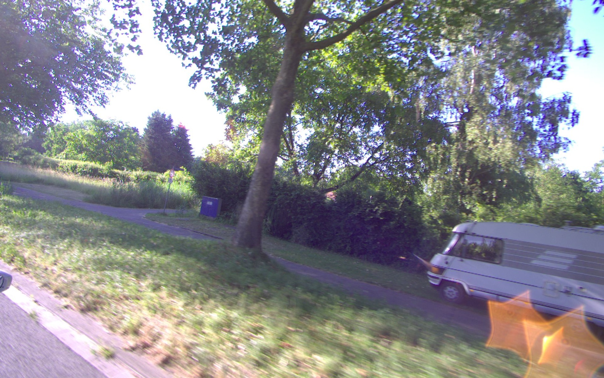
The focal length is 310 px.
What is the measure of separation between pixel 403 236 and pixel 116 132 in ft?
160

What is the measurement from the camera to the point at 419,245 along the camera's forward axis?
14.1 metres

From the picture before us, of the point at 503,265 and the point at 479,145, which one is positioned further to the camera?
the point at 479,145

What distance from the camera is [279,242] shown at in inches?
621

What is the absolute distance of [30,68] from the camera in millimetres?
16744

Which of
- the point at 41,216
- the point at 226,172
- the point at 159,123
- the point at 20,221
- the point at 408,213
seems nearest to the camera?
the point at 20,221

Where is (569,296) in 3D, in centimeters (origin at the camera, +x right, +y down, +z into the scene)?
(684, 243, 797)

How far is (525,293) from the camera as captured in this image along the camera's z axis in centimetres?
842

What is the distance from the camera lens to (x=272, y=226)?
1748cm

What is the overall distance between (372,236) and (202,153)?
13310mm

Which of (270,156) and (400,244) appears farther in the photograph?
(400,244)

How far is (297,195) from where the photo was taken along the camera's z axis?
56.7 ft

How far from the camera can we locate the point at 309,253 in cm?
1449

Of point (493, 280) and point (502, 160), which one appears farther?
point (502, 160)

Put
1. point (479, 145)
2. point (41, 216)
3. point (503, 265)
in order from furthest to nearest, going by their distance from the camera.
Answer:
point (479, 145) > point (503, 265) > point (41, 216)

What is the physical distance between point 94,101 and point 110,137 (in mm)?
26972

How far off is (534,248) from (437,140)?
22.5 feet

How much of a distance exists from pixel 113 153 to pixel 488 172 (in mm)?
48585

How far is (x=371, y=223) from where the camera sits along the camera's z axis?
49.1 ft

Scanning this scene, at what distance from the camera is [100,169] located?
40.2 meters

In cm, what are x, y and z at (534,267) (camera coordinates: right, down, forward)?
(627, 181, 841)

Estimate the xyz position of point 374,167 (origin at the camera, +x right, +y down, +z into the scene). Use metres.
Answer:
(5.54, -2.27, 24.18)

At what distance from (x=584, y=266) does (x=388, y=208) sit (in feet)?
24.7
